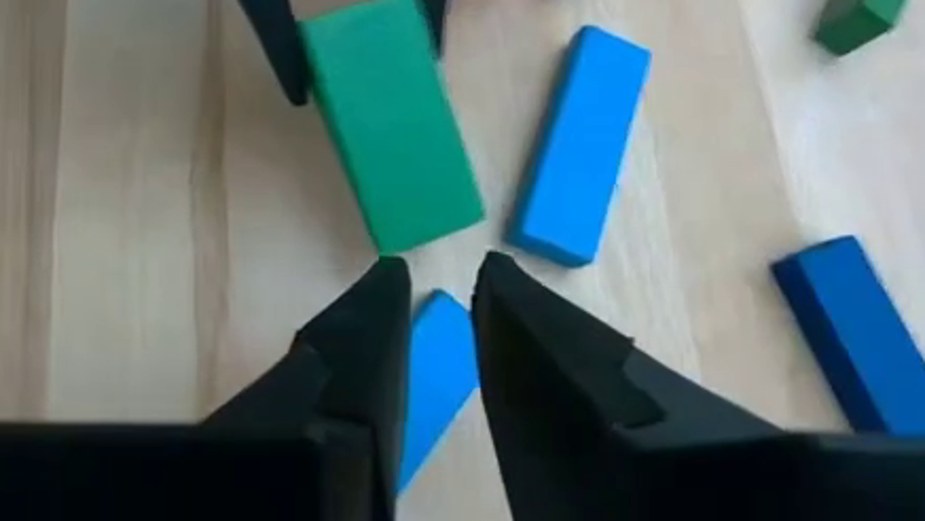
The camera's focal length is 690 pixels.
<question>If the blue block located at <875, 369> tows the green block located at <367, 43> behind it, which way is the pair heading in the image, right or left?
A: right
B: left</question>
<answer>A</answer>
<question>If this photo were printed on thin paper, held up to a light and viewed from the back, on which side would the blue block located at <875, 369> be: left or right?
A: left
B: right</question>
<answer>A</answer>
